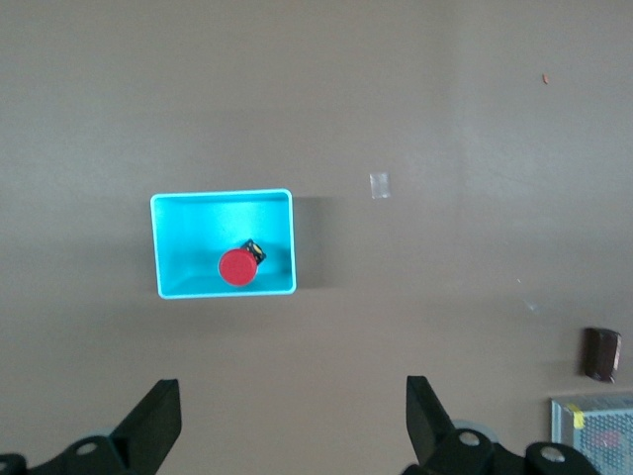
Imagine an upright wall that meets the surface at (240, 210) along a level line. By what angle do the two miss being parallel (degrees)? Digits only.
89
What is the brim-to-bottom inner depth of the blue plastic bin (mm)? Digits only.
69
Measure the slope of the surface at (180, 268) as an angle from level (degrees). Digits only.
83
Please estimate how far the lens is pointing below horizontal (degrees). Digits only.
84
